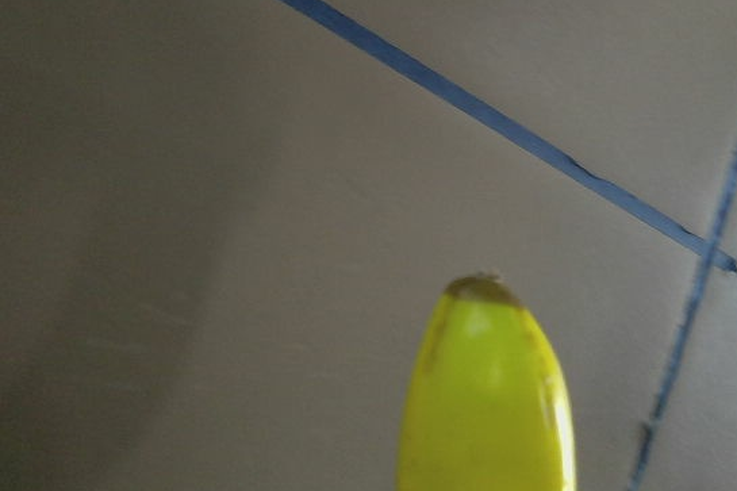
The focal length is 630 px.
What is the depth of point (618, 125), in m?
0.36
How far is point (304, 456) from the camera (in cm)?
28.7
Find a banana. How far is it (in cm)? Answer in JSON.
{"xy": [484, 463], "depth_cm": 13.3}
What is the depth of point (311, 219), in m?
0.29
